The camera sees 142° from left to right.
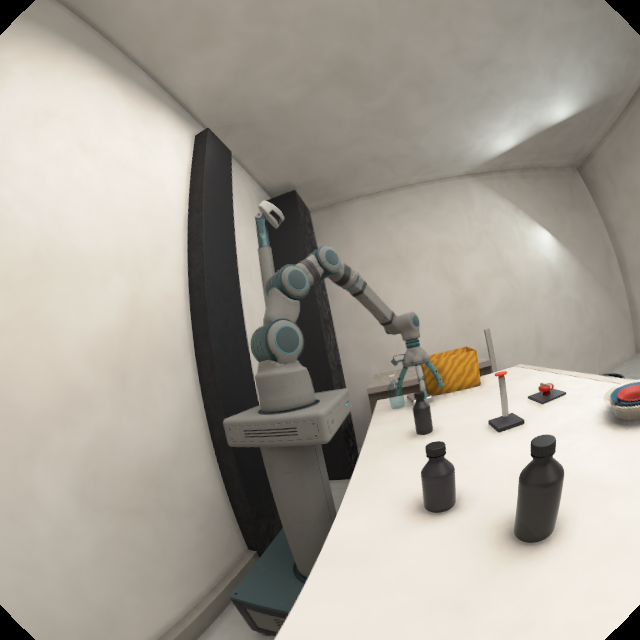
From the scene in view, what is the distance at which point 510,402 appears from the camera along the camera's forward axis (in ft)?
2.036

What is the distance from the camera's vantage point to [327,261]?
0.830 m

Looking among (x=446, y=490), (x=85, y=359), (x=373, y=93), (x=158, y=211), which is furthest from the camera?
(x=373, y=93)

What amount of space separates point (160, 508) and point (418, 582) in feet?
2.901

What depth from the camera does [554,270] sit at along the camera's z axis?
2010 mm

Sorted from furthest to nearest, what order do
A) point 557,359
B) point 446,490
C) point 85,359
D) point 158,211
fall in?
point 557,359
point 158,211
point 85,359
point 446,490

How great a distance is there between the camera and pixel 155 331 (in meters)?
0.856

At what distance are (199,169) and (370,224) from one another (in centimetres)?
193.8

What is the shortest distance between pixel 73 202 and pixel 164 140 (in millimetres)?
739

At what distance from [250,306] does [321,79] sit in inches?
64.13

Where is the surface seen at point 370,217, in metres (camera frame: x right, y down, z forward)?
(0.559, -1.135, 2.669)

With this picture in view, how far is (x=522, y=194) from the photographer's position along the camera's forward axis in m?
2.160

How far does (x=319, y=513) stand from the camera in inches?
22.20

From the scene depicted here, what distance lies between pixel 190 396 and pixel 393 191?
2807mm

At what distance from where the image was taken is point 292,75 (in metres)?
1.107

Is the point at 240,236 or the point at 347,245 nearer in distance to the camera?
the point at 240,236

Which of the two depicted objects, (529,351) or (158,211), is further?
(529,351)

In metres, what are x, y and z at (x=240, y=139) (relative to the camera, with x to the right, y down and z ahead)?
(-0.612, -1.391, 1.585)

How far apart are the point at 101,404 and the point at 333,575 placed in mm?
770

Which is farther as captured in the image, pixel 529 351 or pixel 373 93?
pixel 529 351

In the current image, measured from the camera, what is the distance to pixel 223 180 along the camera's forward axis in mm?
1361

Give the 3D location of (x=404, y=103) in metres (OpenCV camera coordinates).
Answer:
(0.649, -1.664, 1.416)

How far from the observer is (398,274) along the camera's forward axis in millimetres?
2534
